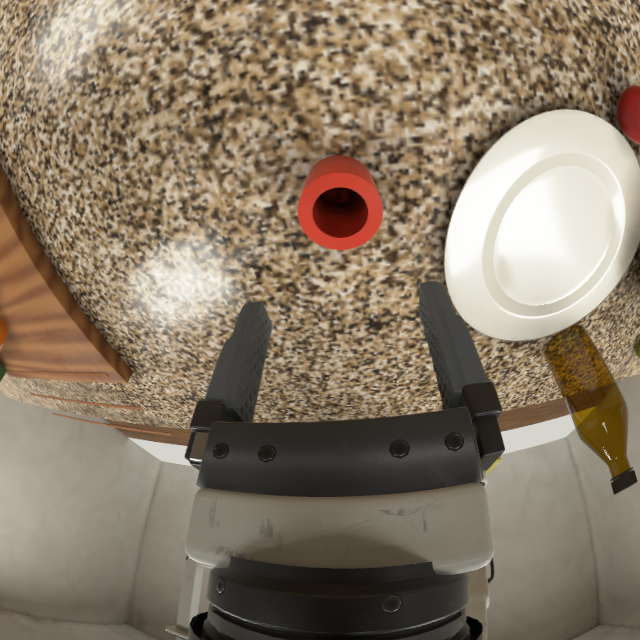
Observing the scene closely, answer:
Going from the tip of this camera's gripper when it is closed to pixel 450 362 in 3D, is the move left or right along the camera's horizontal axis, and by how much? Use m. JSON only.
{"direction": "right", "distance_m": 0.032}

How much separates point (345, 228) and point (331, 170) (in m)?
0.043

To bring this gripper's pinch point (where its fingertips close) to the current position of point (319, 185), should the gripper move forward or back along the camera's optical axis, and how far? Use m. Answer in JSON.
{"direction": "forward", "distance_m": 0.027}

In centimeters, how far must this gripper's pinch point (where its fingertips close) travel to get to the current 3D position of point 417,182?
13.6

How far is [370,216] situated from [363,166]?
0.156 feet

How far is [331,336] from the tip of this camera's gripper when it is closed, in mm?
191

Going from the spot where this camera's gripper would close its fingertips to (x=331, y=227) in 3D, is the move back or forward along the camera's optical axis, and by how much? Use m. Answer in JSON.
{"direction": "forward", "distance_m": 0.060}

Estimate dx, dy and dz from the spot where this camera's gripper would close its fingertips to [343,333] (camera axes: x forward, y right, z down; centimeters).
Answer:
(18.5, 1.6, 2.1)

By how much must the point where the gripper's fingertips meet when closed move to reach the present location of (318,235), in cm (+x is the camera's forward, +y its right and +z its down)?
(5.0, -1.1, -4.7)

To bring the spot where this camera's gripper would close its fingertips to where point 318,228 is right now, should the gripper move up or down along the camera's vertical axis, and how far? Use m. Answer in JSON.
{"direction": "up", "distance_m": 0.050}

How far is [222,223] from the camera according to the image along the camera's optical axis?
0.755ft

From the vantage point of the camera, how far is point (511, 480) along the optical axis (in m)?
2.871

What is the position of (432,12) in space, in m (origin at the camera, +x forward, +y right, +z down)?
(0.105, 0.074, -0.202)

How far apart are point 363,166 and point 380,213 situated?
47 mm

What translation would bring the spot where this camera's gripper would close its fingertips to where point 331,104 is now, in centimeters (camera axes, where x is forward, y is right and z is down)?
(3.2, -0.2, -14.0)

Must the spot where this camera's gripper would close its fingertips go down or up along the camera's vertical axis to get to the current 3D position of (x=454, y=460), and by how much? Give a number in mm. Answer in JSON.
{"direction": "down", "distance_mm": 38}

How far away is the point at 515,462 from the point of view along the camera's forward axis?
302.5 cm

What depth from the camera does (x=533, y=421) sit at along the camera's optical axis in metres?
2.500

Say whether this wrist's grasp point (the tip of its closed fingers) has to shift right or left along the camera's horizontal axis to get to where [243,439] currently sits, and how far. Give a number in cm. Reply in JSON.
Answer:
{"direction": "left", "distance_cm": 2.9}

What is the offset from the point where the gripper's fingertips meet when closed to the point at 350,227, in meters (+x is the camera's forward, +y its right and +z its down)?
(0.058, 0.011, -0.055)
